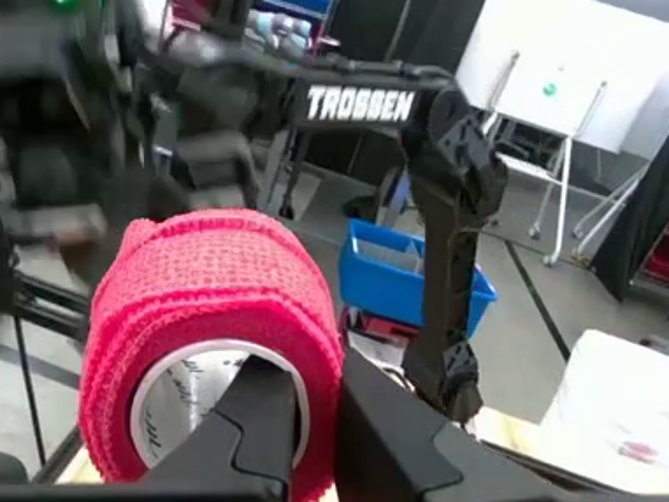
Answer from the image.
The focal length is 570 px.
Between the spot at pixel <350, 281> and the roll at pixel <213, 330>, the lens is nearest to the roll at pixel <213, 330>.
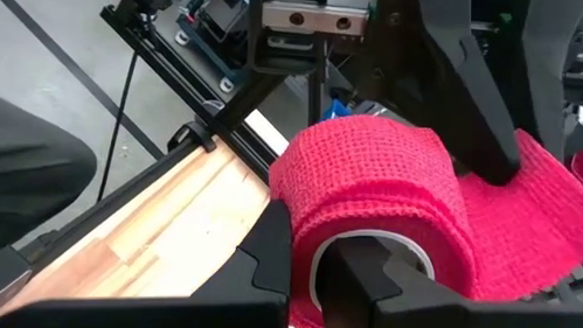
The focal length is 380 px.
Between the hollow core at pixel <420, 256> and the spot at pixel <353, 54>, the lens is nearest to the hollow core at pixel <420, 256>.
